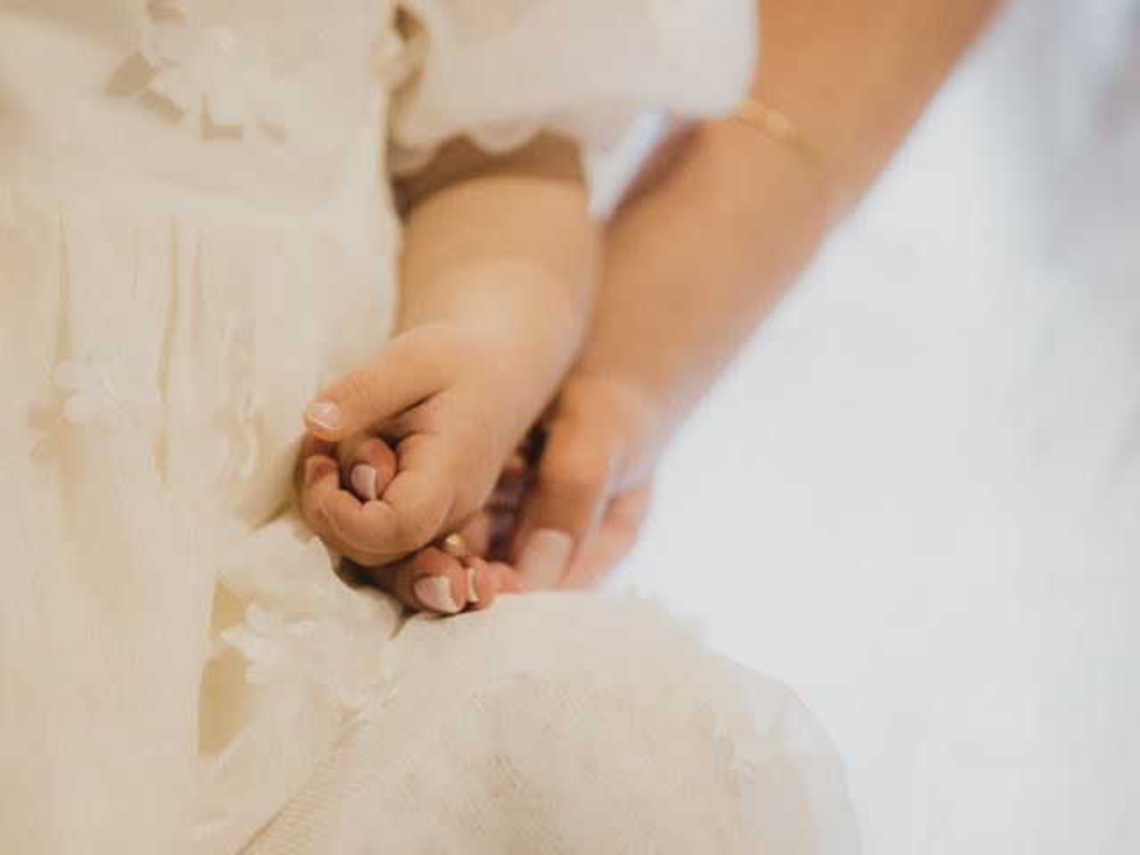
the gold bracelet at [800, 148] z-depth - 0.805 m
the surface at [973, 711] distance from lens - 0.634 m
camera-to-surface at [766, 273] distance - 0.784 m
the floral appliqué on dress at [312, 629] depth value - 0.547 m
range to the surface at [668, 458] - 0.758 m
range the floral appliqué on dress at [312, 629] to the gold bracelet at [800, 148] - 0.342 m
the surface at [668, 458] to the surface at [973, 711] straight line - 0.168 m
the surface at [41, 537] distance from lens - 0.529 m
